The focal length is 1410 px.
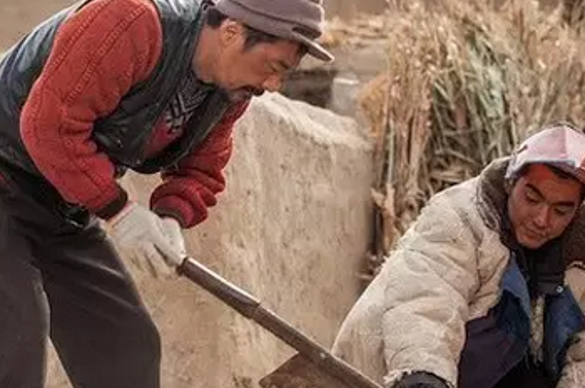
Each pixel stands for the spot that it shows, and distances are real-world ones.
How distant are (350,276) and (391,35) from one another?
4.26 ft

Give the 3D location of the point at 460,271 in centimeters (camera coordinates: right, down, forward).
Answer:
(37, 17, 309)

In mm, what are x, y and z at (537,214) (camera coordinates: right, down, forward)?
(529, 45, 3076)

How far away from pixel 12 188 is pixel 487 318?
1094mm

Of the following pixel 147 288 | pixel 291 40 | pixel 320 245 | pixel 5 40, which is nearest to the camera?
pixel 291 40

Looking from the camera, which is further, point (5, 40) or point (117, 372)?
point (5, 40)

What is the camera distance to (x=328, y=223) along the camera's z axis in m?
5.50

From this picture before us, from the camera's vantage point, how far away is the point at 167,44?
2863 millimetres

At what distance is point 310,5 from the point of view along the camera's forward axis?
9.30ft

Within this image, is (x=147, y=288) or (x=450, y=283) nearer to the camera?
(x=450, y=283)

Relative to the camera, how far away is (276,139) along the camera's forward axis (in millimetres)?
4941

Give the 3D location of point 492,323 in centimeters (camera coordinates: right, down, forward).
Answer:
(45, 29, 319)

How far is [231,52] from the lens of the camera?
286 cm

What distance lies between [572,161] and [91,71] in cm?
103

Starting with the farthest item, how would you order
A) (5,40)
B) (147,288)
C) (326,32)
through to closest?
(5,40)
(326,32)
(147,288)

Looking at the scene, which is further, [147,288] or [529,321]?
[147,288]

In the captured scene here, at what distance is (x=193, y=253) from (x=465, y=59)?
2336 millimetres

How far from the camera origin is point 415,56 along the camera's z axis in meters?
6.32

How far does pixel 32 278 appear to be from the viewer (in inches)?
115

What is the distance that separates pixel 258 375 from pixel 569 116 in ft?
7.72

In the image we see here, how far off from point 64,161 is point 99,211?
0.16 meters

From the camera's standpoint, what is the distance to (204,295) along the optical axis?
4.39 m

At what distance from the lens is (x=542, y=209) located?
3.07m
